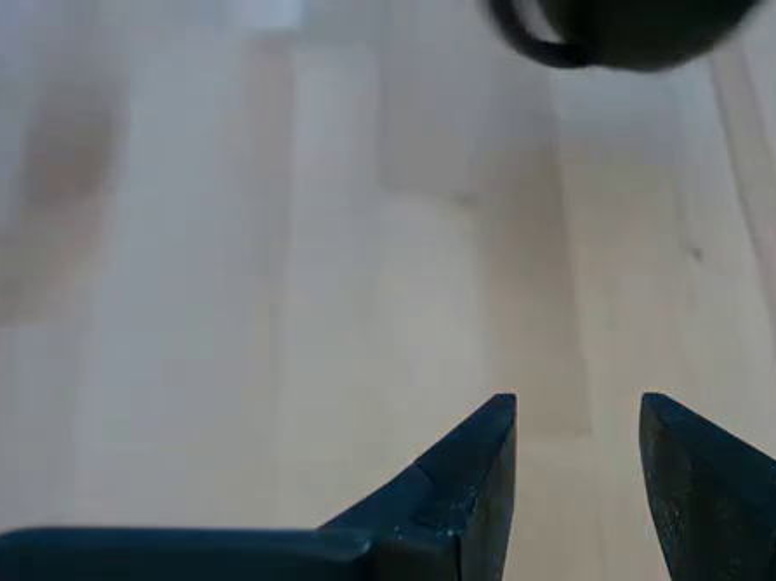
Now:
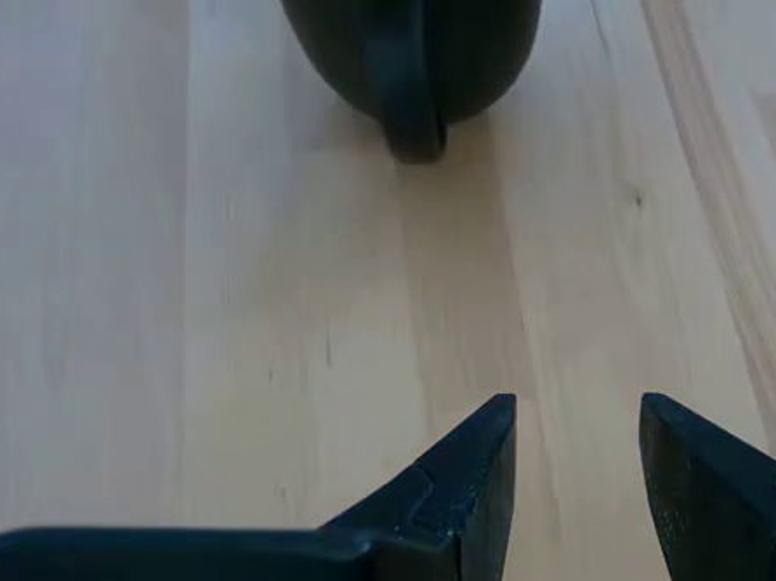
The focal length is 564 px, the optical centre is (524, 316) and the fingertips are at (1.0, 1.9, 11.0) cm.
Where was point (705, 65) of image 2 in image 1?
[769, 129]
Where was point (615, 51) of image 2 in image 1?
[683, 117]
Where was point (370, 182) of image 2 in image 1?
[450, 223]
